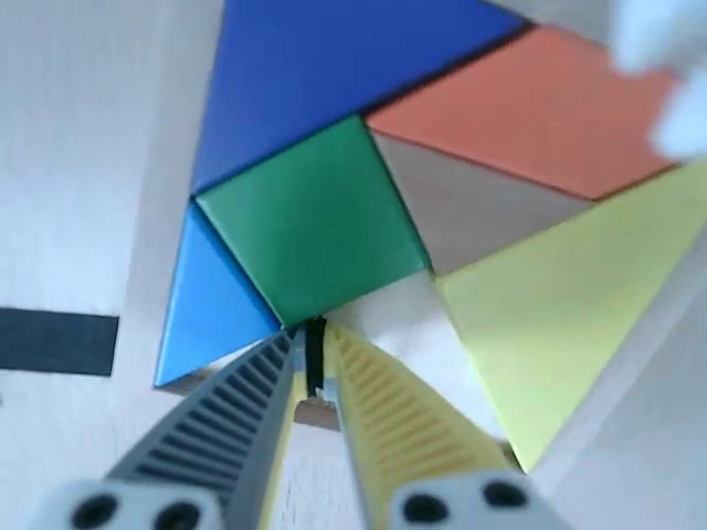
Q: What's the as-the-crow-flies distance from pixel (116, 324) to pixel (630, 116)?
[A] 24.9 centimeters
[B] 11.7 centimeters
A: B
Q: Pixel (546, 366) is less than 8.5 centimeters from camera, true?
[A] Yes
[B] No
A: B
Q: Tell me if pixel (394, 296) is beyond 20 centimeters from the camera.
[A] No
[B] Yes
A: A
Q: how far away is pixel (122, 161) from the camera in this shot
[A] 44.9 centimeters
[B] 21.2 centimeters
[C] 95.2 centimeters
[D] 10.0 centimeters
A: D
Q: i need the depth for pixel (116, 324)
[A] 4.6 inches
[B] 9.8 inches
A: A
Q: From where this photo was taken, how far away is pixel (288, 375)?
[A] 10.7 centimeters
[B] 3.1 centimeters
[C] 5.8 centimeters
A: A
